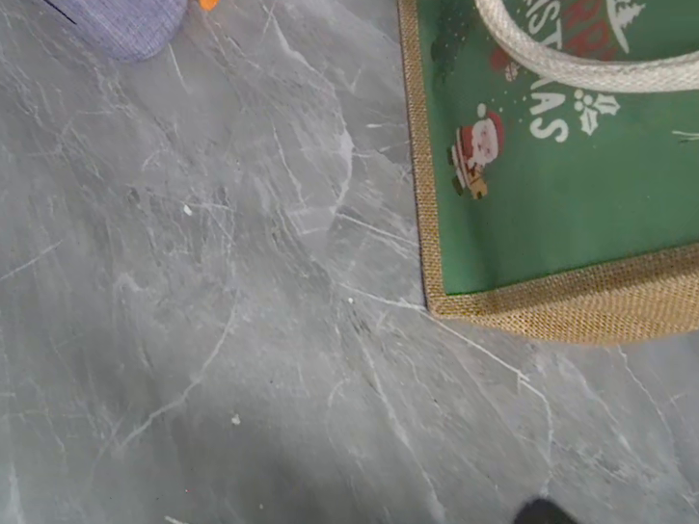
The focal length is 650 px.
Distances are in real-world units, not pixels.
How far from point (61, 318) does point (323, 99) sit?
20.1cm

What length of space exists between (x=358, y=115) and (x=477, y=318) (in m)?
0.14

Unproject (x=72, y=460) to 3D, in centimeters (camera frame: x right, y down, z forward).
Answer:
(-12.9, 8.5, 29.2)

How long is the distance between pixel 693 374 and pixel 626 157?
0.26 metres

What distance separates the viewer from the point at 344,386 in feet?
1.23

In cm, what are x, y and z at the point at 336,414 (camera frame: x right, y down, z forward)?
(-1.2, 7.5, 37.0)

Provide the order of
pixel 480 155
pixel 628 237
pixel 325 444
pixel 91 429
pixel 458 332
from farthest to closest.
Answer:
pixel 458 332 > pixel 480 155 > pixel 325 444 > pixel 628 237 > pixel 91 429

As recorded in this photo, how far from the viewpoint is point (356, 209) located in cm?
40.0

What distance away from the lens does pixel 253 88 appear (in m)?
0.38

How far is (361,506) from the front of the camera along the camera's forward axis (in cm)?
36.8

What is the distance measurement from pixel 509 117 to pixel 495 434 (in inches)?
6.93

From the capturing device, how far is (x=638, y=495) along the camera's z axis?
0.48 meters

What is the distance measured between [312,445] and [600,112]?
0.21 meters

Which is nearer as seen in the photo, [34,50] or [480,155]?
[34,50]

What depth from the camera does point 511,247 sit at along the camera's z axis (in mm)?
380

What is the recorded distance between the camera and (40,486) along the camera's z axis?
28.2cm

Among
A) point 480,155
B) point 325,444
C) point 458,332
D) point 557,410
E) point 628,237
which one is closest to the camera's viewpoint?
point 628,237

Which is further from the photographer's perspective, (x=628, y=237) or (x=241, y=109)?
(x=241, y=109)

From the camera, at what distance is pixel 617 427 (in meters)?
0.48

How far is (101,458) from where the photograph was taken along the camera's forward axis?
299 mm

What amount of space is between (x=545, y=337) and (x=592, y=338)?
26 millimetres

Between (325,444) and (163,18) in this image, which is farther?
(325,444)

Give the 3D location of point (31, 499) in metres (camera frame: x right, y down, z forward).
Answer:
(-0.143, 0.099, 0.280)
